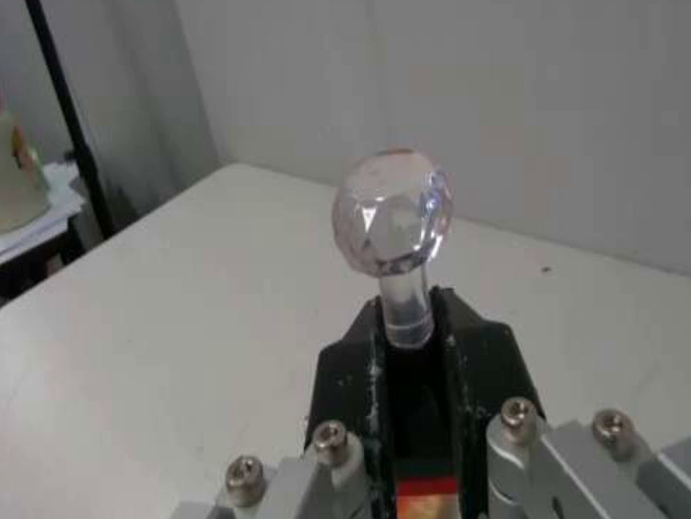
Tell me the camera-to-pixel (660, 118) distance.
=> approximately 11.6 in
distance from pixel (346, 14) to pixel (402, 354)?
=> approximately 15.4 in
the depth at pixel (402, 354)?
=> approximately 4.5 in
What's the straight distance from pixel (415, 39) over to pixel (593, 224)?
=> approximately 7.6 in
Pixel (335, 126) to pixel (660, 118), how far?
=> approximately 12.6 in
